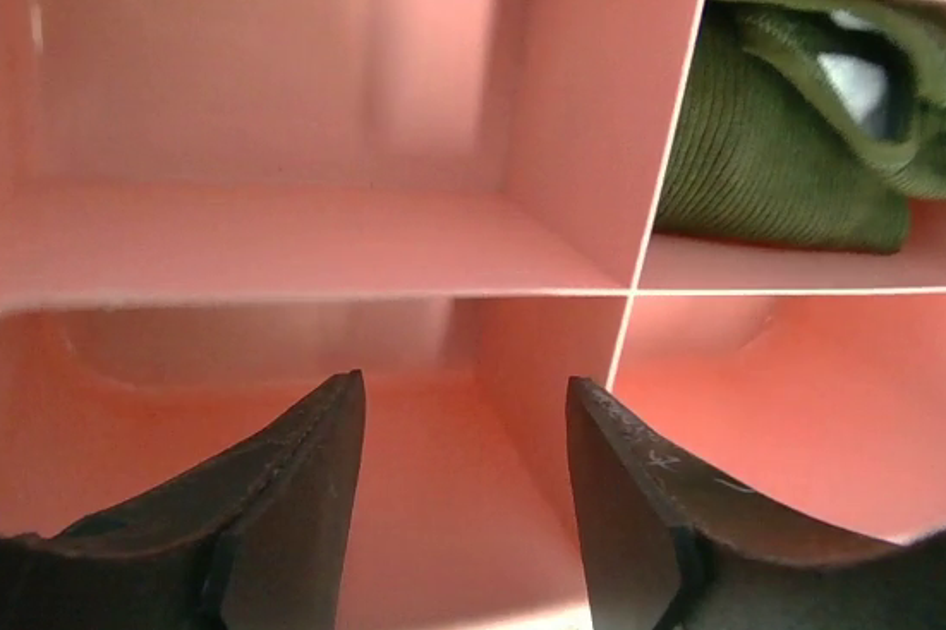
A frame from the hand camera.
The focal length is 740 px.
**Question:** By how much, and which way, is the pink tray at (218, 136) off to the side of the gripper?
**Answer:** It comes to 5.6 centimetres left.

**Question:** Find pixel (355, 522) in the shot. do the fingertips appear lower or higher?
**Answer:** The fingertips are higher in the shot.

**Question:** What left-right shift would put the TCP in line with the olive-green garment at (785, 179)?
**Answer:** 7.7 centimetres right, approximately.

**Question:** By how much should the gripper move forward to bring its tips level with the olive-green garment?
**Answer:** Around 5.3 centimetres to go.

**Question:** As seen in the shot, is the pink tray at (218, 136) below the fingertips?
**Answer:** No.

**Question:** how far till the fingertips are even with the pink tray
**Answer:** 5.4 centimetres.

